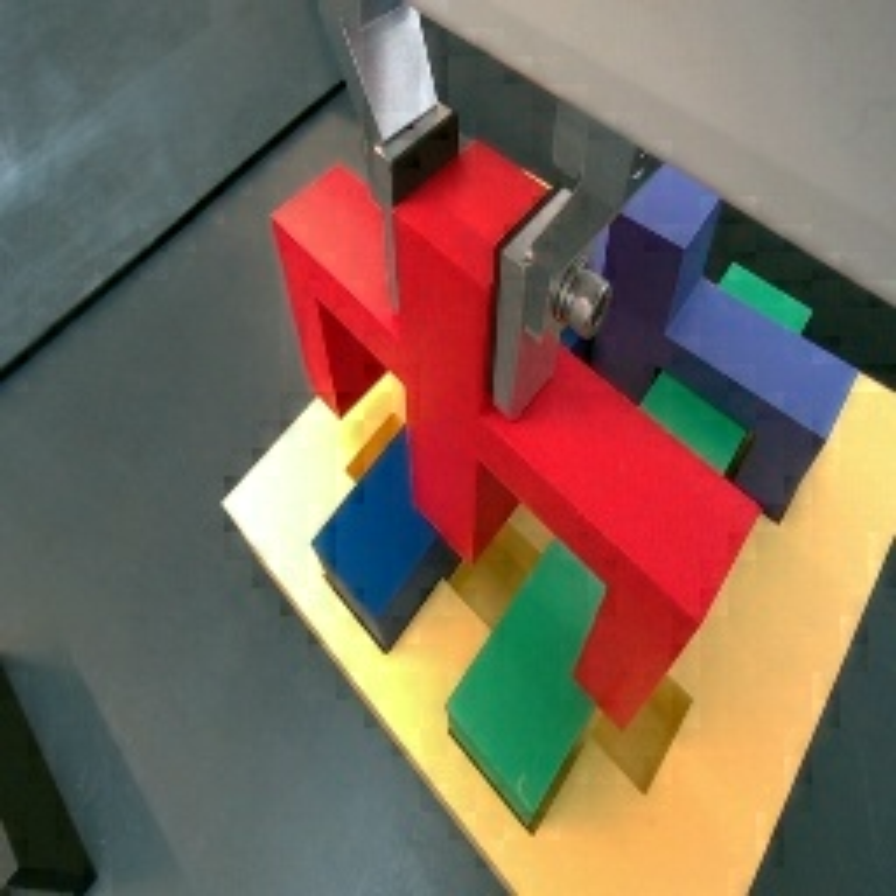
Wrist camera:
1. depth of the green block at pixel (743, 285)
roughly 0.245 m
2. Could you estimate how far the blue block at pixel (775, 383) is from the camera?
roughly 0.203 m
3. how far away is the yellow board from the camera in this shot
roughly 0.201 m
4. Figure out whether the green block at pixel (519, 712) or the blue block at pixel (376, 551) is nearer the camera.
the green block
